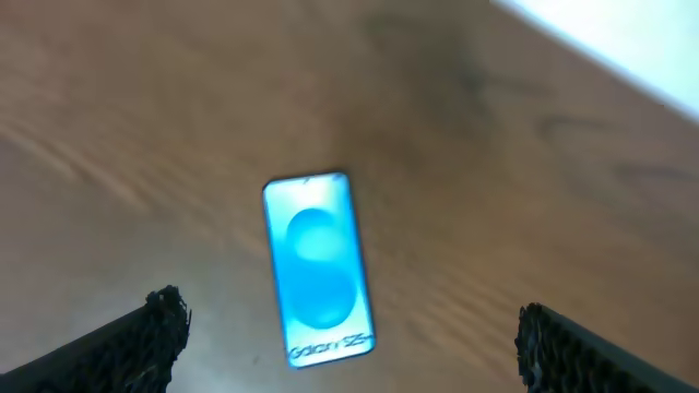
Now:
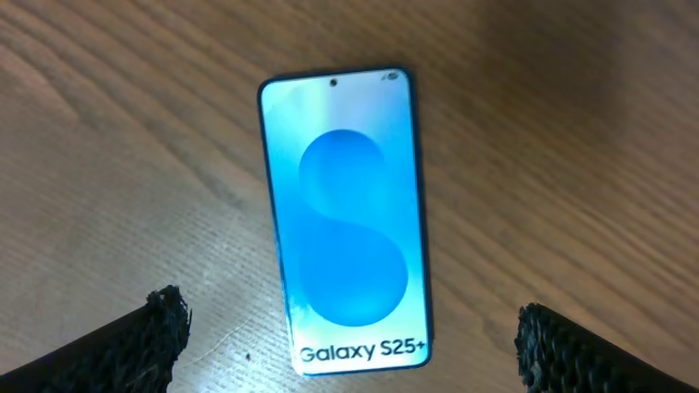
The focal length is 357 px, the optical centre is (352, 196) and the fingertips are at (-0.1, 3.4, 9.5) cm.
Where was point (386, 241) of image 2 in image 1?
[340, 273]
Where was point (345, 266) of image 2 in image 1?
[317, 290]
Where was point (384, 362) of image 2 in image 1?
[346, 352]
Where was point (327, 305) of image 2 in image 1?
[308, 315]
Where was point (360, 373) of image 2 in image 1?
[331, 363]
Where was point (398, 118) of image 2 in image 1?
[342, 201]
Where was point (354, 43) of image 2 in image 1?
[315, 160]
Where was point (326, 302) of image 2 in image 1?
[307, 314]
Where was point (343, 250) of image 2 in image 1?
[316, 279]
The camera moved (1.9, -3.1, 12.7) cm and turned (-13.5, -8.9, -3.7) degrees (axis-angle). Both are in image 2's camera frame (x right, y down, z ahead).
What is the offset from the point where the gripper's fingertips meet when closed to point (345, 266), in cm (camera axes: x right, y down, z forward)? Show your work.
Match in image 1: (317, 290)
Lens distortion: small
With the camera's turn undone = (317, 290) rotated by (13.5, 8.9, 3.7) degrees = (370, 203)
Disparity in y = 203 - 266 = -63 px
Pixels from centre = 203 - 196 = 7 px
Depth = (focal length · move down - pixels from centre · move ahead) / disparity = (357 · (-3.1) - 7 · 12.7) / (-63) = (-1106.7 - 88.9) / (-63) = -1195.6 / (-63) = 19.0 cm
Right of the camera = (x - centre x) · depth / focal length = (345 - 352) · 19.0 / 357 = -0.4 cm
Down from the camera = (y - centre y) · depth / focal length = (266 - 196) · 19.0 / 357 = 3.7 cm
From the fingertips = (right, down, depth) - fingertips = (-0.4, 3.7, 19.0) - (-0.1, 3.4, 9.5) = (-0.3, 0.3, 9.5) cm
Would closing now pinch that exact spot? no
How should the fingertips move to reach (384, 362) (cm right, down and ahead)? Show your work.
Match in image 1: (346, 352)
Lens distortion: small
With the camera's turn undone = (346, 352) rotated by (13.5, 8.9, 3.7) degrees = (394, 261)
Disparity in y = 261 - 362 = -101 px
Pixels from centre = 261 - 196 = 65 px
Depth = (focal length · move down - pixels from centre · move ahead) / disparity = (357 · (-3.1) - 65 · 12.7) / (-101) = (-1106.7 - 825.5) / (-101) = -1932.2 / (-101) = 19.1 cm
Right of the camera = (x - centre x) · depth / focal length = (384 - 352) · 19.1 / 357 = 1.7 cm
Down from the camera = (y - centre y) · depth / focal length = (362 - 196) · 19.1 / 357 = 8.9 cm
From the fingertips = (right, down, depth) - fingertips = (1.7, 8.9, 19.1) - (-0.1, 3.4, 9.5) = (1.8, 5.5, 9.6) cm
Would closing now pinch that exact spot? no
